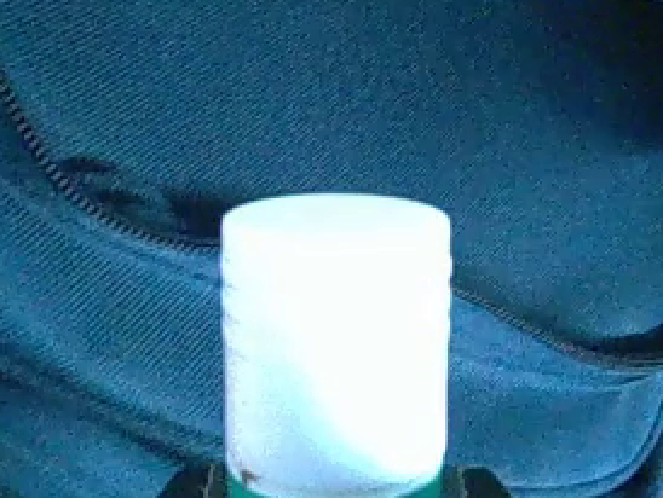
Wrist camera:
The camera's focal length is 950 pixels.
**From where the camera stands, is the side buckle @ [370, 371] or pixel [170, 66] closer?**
can't see any side buckle

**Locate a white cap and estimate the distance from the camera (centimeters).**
[337, 373], 7.8 cm

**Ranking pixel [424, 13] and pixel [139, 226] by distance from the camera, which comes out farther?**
pixel [424, 13]

